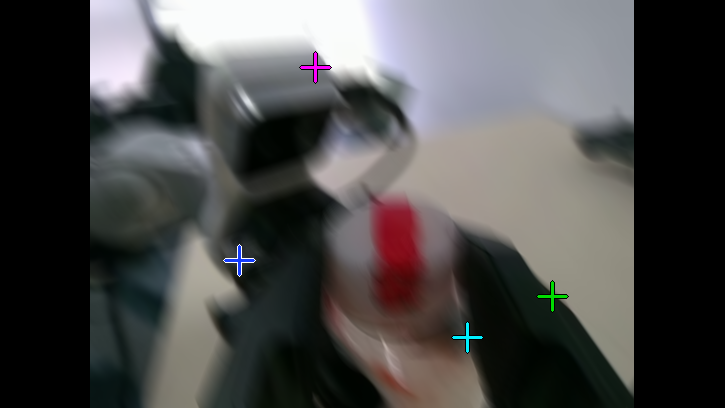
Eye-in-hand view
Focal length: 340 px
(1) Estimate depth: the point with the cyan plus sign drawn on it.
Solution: approximately 9.9 cm
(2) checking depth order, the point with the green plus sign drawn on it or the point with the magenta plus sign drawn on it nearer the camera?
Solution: the point with the green plus sign drawn on it
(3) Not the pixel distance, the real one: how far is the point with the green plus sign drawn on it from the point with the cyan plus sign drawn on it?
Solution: approximately 4.0 cm
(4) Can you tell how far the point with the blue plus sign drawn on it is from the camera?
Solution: approximately 13.6 cm
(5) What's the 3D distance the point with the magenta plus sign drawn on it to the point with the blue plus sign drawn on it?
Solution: approximately 8.2 cm
